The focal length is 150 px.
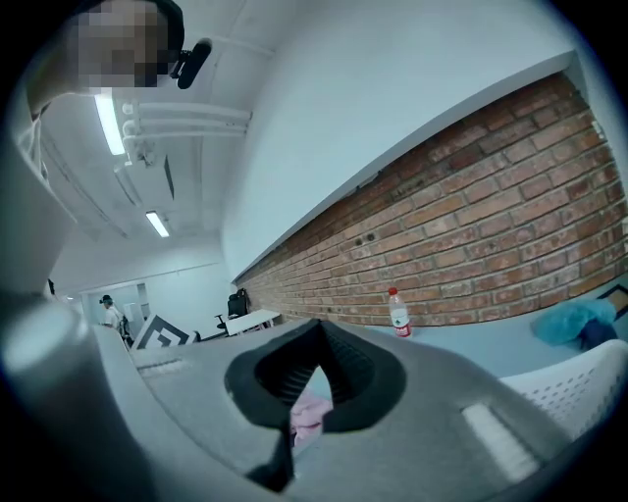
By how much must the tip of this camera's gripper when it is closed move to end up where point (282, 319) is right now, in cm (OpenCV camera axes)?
(-38.8, 78.2, 147.8)

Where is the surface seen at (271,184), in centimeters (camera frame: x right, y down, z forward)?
(-32.6, -44.8, 100.0)

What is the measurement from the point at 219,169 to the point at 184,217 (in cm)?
183.2

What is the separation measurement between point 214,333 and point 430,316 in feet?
14.860

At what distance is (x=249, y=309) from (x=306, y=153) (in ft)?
10.604

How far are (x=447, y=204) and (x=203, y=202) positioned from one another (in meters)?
3.761

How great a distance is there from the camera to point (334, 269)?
0.854 m

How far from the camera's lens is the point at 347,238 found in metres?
0.746

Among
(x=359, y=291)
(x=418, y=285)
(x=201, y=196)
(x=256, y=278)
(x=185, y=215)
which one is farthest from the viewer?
(x=185, y=215)

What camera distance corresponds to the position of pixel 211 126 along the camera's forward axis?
107.5cm

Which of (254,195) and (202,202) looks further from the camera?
(202,202)

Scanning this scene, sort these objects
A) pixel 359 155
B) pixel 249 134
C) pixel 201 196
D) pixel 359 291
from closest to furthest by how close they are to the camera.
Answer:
pixel 359 155
pixel 359 291
pixel 249 134
pixel 201 196

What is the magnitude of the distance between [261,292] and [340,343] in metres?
2.179

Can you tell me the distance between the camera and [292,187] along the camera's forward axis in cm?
80.5

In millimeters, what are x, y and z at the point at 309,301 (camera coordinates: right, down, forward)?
(-53, 424, 1104)

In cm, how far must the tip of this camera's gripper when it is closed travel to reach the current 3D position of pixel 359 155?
54.7

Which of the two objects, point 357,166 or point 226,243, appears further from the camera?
point 226,243

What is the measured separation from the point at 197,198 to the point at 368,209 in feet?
11.117

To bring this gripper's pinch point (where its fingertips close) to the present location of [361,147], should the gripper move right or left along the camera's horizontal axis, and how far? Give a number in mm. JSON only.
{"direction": "right", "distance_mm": 166}

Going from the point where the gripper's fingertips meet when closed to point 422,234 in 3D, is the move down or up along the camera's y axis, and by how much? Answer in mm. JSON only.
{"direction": "up", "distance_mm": 97}

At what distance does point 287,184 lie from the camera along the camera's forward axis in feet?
2.780

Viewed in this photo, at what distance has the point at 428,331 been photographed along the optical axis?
45.8cm

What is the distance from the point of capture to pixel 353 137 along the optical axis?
0.466 m

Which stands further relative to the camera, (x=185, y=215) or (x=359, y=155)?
(x=185, y=215)

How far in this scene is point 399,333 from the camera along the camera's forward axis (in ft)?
1.523

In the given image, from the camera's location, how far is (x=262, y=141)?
3.411 feet

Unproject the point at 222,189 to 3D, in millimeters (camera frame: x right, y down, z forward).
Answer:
(-1876, -1138, 2561)
